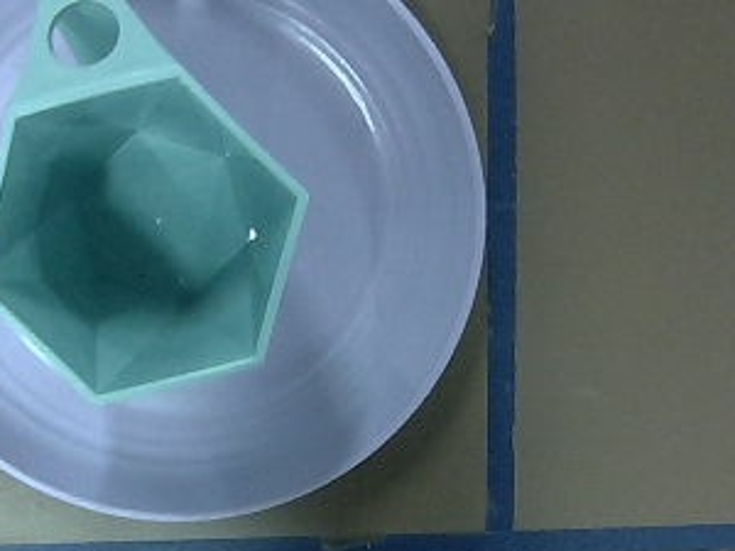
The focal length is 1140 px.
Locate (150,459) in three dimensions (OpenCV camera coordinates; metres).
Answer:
(-0.075, 0.063, 0.385)

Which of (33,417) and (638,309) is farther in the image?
(638,309)

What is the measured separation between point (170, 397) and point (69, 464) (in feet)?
0.134

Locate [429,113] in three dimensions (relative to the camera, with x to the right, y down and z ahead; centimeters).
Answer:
(2.0, -5.3, 37.8)

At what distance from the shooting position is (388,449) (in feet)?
1.333

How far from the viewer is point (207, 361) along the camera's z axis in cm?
29.7

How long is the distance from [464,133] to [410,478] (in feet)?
0.411

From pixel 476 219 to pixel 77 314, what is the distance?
13.3 cm

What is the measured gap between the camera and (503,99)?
39.8 cm

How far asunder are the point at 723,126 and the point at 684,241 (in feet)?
0.136

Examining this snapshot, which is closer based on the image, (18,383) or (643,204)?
(18,383)

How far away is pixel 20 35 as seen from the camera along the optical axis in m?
0.366

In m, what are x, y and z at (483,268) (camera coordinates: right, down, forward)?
(0.040, -0.002, 0.405)

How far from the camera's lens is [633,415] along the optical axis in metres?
0.416

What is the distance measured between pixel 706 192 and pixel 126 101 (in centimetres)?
21.3

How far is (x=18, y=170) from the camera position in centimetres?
29.1

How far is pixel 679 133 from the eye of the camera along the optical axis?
1.336 ft

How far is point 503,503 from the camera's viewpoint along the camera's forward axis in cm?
41.4

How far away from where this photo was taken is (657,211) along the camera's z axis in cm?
40.9

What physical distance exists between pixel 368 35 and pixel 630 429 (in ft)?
0.553

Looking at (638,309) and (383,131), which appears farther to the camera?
(638,309)
